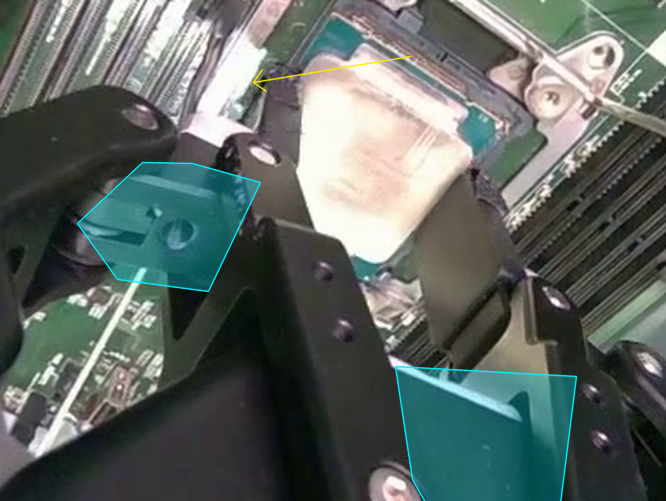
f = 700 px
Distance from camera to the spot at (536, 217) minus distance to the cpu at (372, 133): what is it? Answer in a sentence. It's 2.4 centimeters farther away.
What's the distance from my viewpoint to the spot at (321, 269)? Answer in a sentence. The depth is 8.7 centimeters.
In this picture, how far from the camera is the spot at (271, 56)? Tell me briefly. Roughly 14.6 centimeters.
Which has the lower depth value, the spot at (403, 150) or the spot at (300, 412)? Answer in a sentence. I'd say the spot at (300, 412).
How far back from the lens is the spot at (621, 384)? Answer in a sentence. I'd say 11.2 centimeters.
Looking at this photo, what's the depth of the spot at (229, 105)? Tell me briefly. Looks like 15.3 centimeters.
